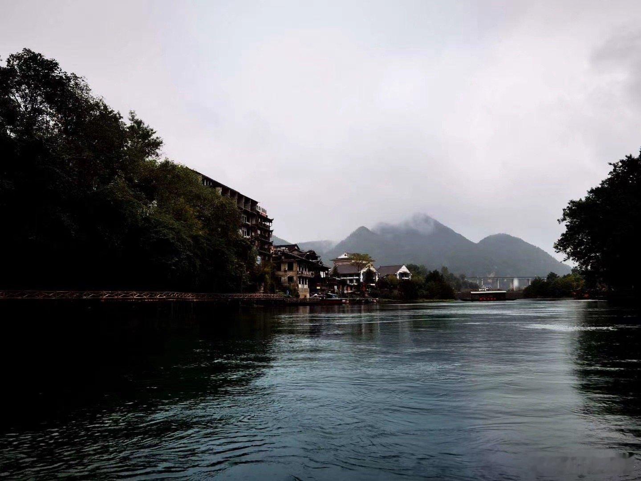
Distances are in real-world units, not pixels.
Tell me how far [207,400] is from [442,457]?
5.07 meters

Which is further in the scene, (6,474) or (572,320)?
(572,320)

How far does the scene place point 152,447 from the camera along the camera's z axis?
6012 millimetres

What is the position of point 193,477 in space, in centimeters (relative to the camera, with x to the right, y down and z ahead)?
(-146, 274, 498)

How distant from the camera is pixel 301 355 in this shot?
15.5 metres

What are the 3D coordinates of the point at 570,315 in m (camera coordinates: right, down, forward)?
(22.99, 6.91, 39.72)

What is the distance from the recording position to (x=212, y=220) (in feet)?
191

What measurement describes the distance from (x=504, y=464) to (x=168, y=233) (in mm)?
37272

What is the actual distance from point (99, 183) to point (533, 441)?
115 ft

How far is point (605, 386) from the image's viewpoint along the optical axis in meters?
9.66

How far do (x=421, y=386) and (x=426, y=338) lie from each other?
11.7 m

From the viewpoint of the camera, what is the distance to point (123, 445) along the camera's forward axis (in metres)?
6.12

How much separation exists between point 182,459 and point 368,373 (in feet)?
22.7

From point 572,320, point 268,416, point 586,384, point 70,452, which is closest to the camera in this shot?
point 70,452

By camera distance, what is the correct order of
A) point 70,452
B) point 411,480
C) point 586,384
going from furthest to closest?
point 586,384 > point 70,452 > point 411,480

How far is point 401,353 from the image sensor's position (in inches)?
621

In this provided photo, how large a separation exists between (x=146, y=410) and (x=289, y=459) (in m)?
3.74

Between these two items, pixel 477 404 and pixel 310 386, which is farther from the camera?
pixel 310 386

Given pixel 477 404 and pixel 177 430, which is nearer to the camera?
pixel 177 430

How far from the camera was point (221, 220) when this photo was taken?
5850 centimetres

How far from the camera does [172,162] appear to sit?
179 ft

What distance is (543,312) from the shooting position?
47.8m

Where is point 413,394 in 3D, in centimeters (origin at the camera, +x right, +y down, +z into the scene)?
(197, 325, 909)
